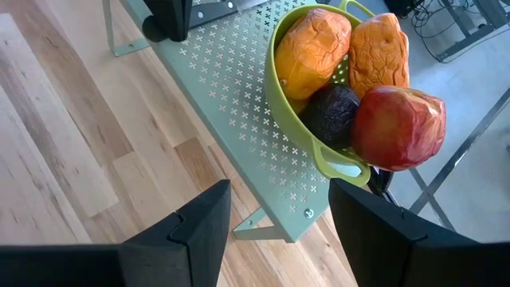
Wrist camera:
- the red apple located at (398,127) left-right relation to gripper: right
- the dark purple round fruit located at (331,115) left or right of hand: right
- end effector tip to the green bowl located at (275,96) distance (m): 0.10
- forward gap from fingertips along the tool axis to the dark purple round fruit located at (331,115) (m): 0.11
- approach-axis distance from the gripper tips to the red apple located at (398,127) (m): 0.06
